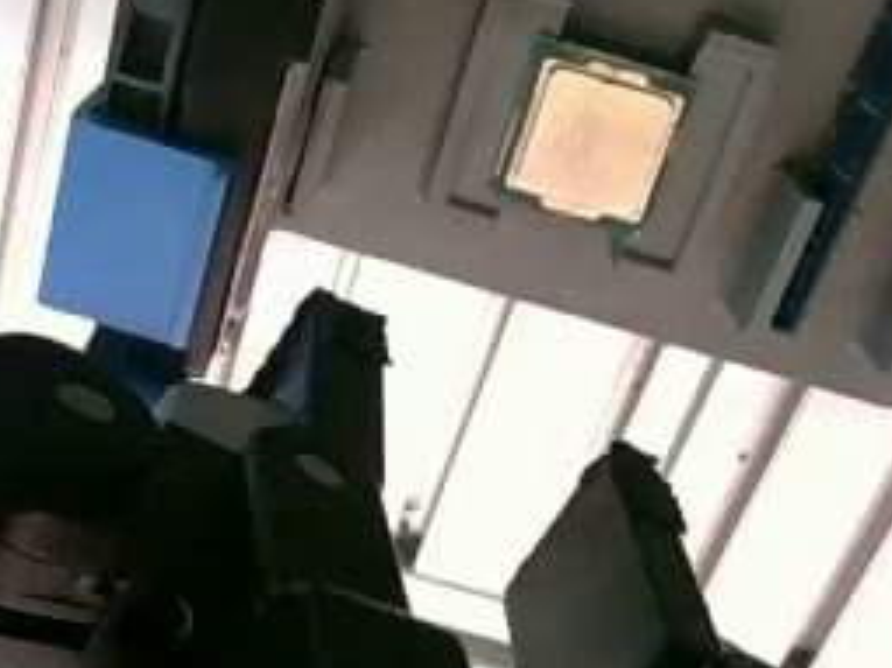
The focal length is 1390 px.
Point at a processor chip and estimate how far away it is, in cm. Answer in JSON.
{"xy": [592, 134], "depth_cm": 30.5}
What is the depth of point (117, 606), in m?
0.11
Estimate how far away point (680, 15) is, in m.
0.30
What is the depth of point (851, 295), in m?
0.33
